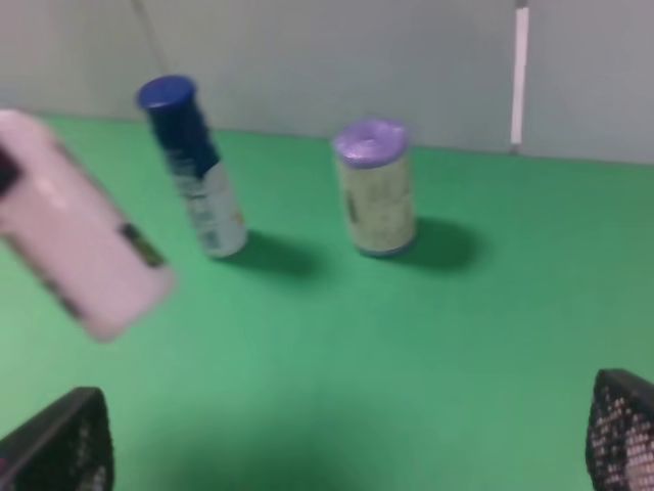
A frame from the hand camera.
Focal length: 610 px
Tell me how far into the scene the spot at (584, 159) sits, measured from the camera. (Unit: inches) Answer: 24.0 inches
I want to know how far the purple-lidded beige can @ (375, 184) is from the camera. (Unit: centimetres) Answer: 49.2 centimetres
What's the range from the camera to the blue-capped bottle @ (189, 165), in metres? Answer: 0.495 metres
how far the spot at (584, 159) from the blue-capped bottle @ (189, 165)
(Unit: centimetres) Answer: 38.2 centimetres
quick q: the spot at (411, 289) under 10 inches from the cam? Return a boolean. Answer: false
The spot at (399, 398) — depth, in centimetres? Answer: 44.2 centimetres
